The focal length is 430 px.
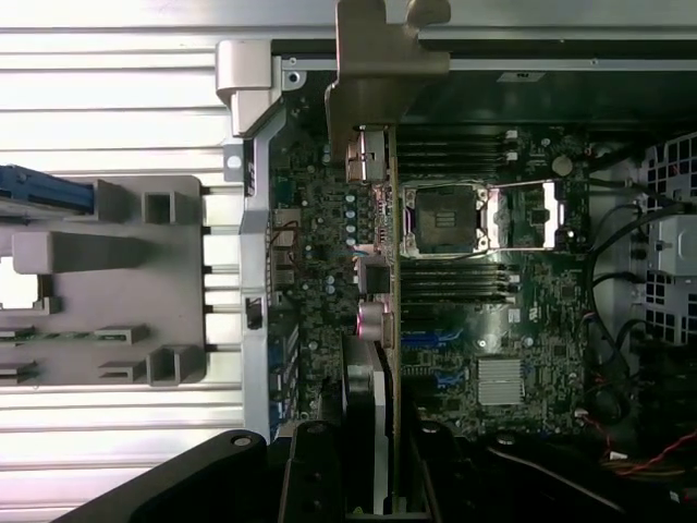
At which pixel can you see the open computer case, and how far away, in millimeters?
[256, 274], 265 millimeters

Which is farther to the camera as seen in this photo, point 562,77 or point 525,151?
point 525,151

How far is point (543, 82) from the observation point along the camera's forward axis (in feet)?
0.963

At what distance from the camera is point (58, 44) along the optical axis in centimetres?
42.5

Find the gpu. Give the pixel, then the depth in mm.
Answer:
[369,86], 106 mm

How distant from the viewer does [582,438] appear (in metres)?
0.416

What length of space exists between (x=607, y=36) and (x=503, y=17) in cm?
10.4

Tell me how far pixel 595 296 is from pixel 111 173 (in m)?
0.504

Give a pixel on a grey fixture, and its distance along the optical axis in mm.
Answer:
[121, 284], 426 mm

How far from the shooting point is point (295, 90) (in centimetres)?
26.8

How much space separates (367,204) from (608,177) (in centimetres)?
24.9

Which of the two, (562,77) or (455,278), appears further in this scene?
(455,278)

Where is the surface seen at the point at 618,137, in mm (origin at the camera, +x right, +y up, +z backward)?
(272, 129, -426)

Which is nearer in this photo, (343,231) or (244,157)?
(244,157)

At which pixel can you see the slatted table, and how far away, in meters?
(110, 86), 0.426 meters

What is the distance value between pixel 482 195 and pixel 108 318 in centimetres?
38.9

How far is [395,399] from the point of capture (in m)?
0.119

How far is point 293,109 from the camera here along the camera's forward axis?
324 millimetres

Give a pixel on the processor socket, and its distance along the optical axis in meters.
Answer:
[447, 217], 0.413 meters

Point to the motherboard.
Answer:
(545,328)

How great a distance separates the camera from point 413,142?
41.0cm

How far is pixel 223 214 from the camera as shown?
431 mm

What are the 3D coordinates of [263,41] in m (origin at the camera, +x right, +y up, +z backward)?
(-0.051, 0.137, -0.259)
